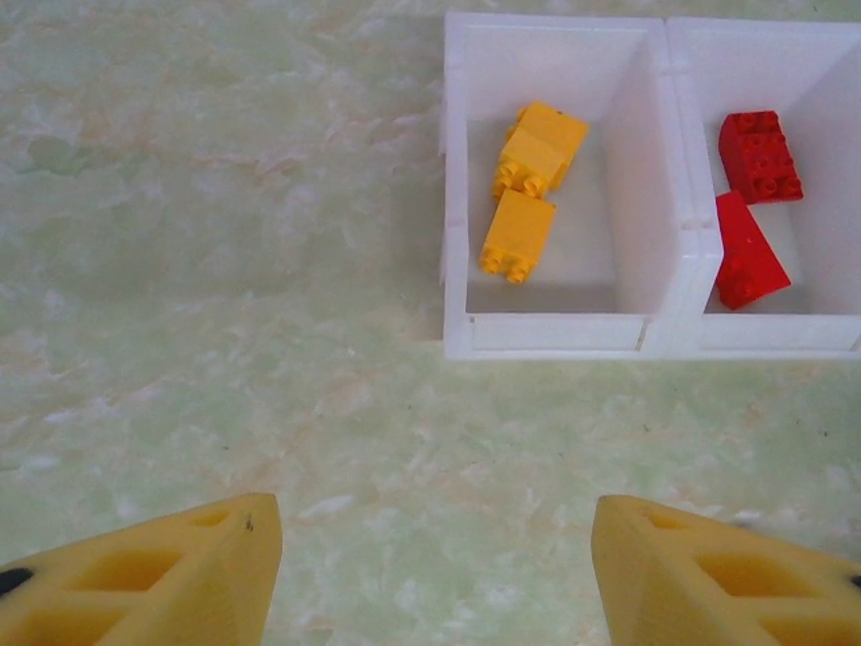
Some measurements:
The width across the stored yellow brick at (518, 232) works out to 3.2 cm.
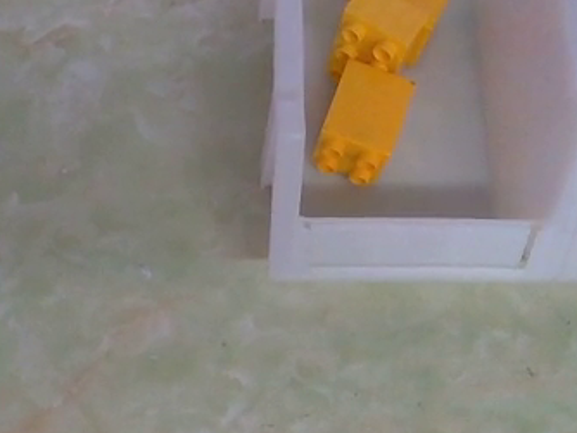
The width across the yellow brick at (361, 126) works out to 3.1 cm.
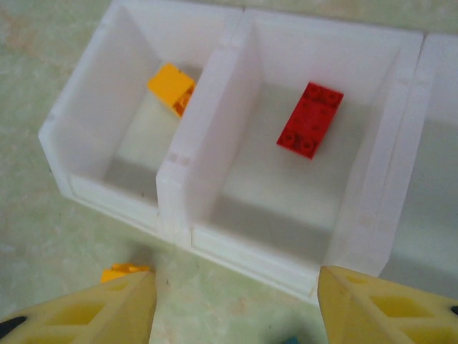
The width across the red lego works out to 3.1 cm.
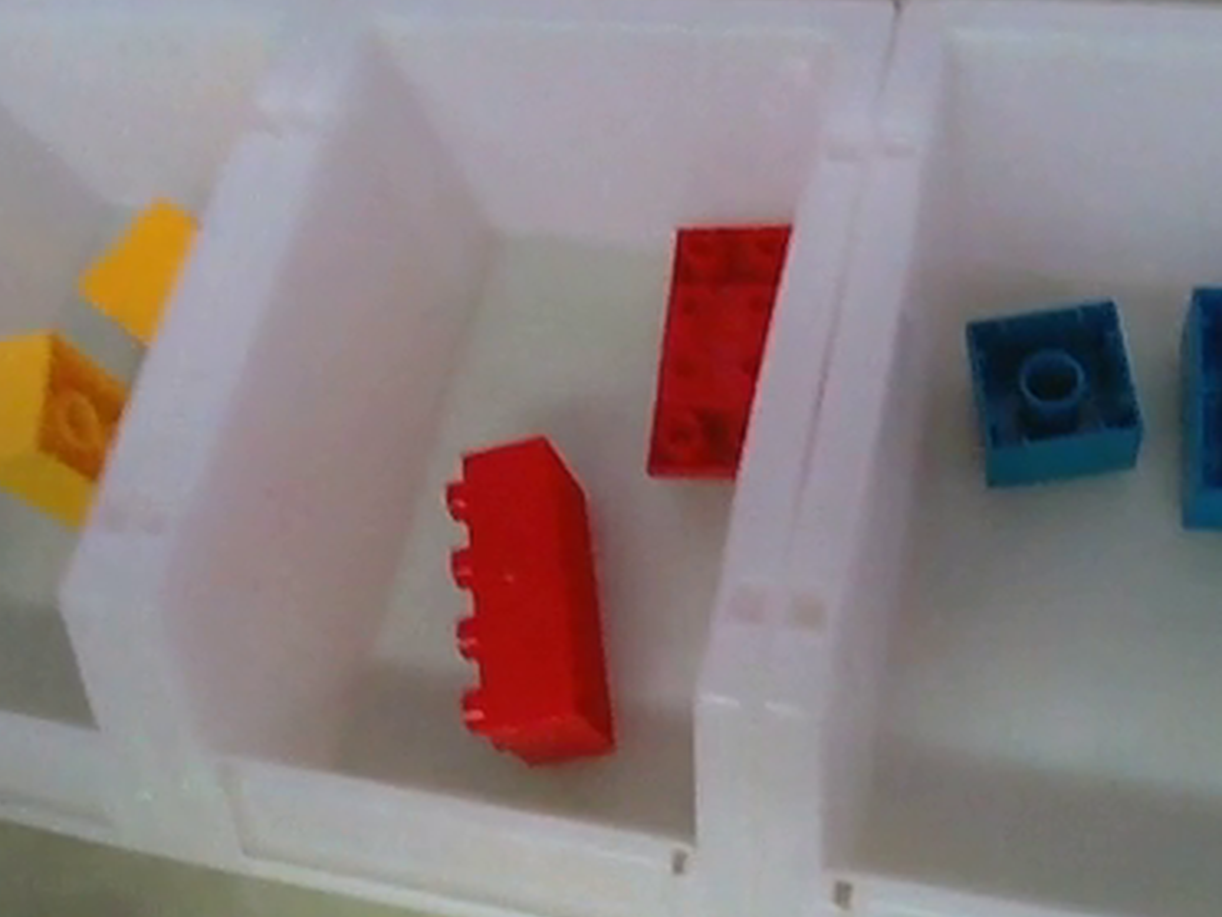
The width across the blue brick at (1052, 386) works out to 3.2 cm.
